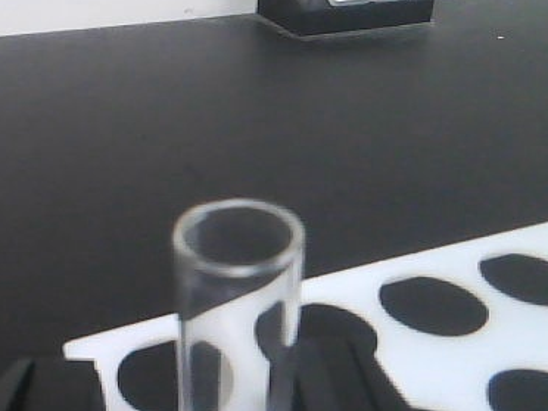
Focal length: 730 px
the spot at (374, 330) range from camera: 16.3 cm
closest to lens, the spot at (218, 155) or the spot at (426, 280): The spot at (426, 280)
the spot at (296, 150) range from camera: 46.3 cm
